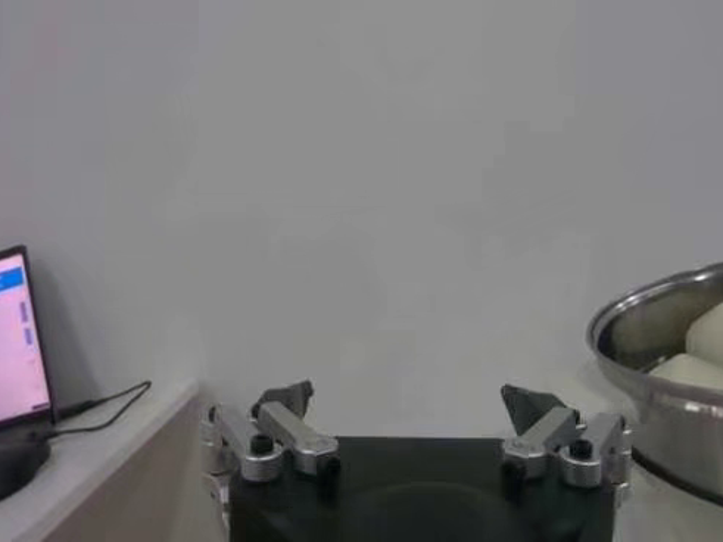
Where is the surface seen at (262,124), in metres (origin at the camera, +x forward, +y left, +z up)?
(0.649, 0.129, 0.193)

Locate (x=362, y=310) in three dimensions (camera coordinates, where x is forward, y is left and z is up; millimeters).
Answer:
(673, -3, -54)

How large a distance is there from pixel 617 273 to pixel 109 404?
0.721 m

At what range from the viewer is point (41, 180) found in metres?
0.693

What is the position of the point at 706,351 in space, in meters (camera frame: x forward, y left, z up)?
(0.409, -0.306, -0.071)

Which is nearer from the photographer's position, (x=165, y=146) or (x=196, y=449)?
(x=165, y=146)

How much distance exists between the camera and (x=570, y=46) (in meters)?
0.593

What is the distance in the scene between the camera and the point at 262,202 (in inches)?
26.16

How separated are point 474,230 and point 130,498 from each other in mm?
654

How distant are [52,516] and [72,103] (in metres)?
0.516

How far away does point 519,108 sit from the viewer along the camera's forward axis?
61.2 cm

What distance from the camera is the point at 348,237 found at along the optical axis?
2.166ft

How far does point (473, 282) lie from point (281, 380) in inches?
12.01

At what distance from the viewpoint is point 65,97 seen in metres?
0.672

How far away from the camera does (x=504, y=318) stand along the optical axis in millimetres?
656

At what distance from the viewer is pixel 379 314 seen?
26.47 inches

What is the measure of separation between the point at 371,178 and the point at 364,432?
1.178 feet

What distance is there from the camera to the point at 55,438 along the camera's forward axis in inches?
24.31

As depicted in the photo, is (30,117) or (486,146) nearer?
(486,146)

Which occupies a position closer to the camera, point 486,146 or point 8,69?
point 486,146

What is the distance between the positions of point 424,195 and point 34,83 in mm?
546
